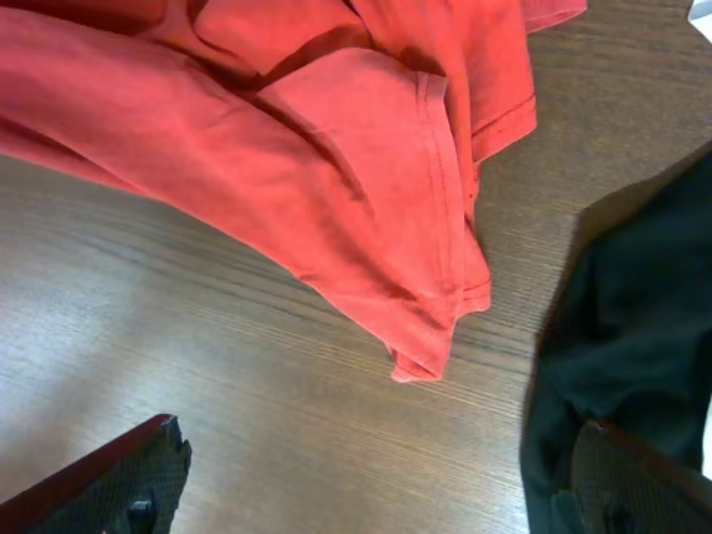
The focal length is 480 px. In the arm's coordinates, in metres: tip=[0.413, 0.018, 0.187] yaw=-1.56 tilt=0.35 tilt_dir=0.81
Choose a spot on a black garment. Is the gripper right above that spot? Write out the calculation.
Black garment: at (635, 346)
Where the gripper would land: (461, 272)
Offset right in the picture ≈ 0.090 m
Offset up in the picture ≈ -0.032 m
Picture right, in the arm's axes = (cos(yaw), sin(yaw)) = (cos(-1.56), sin(-1.56)) = (0.011, -1.000)
Picture up, in the arm's axes = (-sin(yaw), cos(yaw)) = (1.000, 0.011)
Move = offset right × picture right + offset up × picture up = 0.090 × (0.011, -1.000) + (-0.032) × (1.000, 0.011) = (-0.031, -0.090) m
Target = tip + move = (0.413, 0.018) + (-0.031, -0.090) = (0.382, -0.072) m
Length of the move = √((-0.031)² + (-0.090)²) = 0.095 m
Lined up (within 0.02 m)? 0.095 ≥ 0.02, so no
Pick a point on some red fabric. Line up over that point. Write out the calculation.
Red fabric: at (301, 117)
Where the gripper would land: (461, 272)
Offset right in the picture ≈ -0.087 m
Offset up in the picture ≈ 0.082 m
Picture right, in the arm's axes = (cos(yaw), sin(yaw)) = (cos(-1.56), sin(-1.56)) = (0.011, -1.000)
Picture up, in the arm's axes = (-sin(yaw), cos(yaw)) = (1.000, 0.011)
Move = offset right × picture right + offset up × picture up = -0.087 × (0.011, -1.000) + 0.082 × (1.000, 0.011) = (0.081, 0.088) m
Target = tip + move = (0.413, 0.018) + (0.081, 0.088) = (0.494, 0.106) m
Length of the move = √(0.081² + 0.088²) = 0.120 m
Lined up to begin with (within 0.02 m)? 0.120 ≥ 0.02, so no
